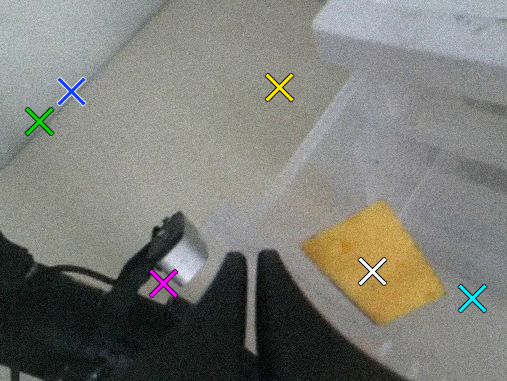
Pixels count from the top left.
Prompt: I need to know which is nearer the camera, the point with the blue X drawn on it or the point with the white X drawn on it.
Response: The point with the white X drawn on it.

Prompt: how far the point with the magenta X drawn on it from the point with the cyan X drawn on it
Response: Approx. 28.2cm.

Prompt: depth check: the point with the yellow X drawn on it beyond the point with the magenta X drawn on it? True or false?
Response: True.

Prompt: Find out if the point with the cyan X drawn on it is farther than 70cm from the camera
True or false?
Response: False.

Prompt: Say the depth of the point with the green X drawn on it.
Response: Approx. 67.0cm.

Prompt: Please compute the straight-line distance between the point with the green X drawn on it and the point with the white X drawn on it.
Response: Approx. 67.2cm.

